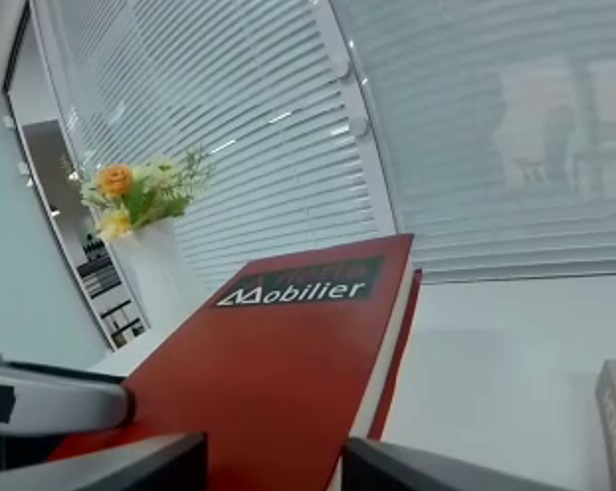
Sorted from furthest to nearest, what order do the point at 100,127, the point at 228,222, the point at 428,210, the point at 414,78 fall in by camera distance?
the point at 100,127 → the point at 228,222 → the point at 428,210 → the point at 414,78

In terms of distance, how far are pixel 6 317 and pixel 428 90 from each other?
2.21 meters

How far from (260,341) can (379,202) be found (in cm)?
40.7

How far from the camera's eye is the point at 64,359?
1.46 m

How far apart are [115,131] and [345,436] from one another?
41.34 inches

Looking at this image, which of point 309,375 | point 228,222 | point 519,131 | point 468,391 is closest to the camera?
point 309,375

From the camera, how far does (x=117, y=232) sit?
31.1 cm

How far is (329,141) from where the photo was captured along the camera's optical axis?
0.53m

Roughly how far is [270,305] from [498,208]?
41.8 cm

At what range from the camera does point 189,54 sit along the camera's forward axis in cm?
60.4

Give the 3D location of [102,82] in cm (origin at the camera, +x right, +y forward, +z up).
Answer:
(-63.2, 78.3, 54.8)

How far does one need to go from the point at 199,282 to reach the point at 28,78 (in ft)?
7.77

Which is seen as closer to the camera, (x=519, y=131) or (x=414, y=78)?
(x=519, y=131)

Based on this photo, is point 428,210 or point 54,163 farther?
point 54,163

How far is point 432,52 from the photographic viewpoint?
0.41 meters

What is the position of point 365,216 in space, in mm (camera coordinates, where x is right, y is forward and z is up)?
(104, 544, 53)

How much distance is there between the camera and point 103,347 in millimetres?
1693

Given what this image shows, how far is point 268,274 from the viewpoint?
23.1 cm

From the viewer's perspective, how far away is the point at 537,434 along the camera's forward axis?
0.19 meters

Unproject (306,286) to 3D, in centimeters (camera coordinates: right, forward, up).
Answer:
(-0.1, 19.2, -2.6)

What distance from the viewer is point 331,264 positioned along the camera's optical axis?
0.21 meters

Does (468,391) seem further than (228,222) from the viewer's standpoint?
No

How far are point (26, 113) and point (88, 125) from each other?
4.619ft
